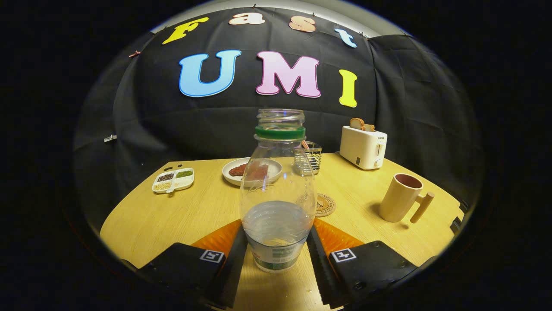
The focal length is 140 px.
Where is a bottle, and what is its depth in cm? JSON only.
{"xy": [278, 192], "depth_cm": 8.7}
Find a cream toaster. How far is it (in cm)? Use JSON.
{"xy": [363, 144], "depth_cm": 46.1}
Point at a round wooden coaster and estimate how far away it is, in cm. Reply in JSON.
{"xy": [324, 201], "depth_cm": 29.6}
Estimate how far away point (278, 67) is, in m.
0.549
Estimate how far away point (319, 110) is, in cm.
68.7
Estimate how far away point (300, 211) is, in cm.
9.3
